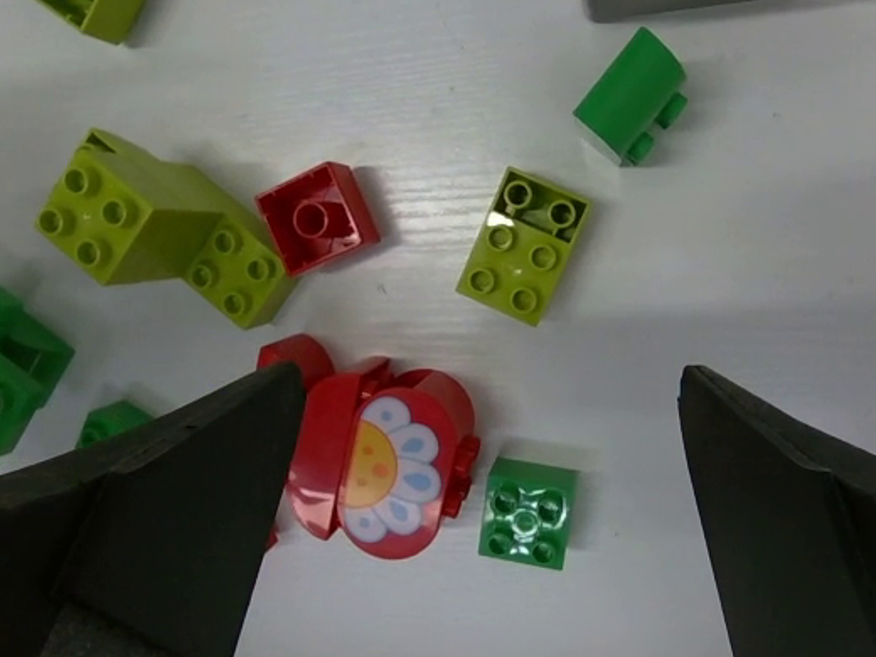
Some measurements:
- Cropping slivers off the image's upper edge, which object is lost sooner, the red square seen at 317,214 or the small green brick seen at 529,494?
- the red square
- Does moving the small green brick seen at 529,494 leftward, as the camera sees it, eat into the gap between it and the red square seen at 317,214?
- yes
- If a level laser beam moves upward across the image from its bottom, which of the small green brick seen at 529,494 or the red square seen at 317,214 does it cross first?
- the small green brick
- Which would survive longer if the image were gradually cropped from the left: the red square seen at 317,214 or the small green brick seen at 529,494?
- the small green brick
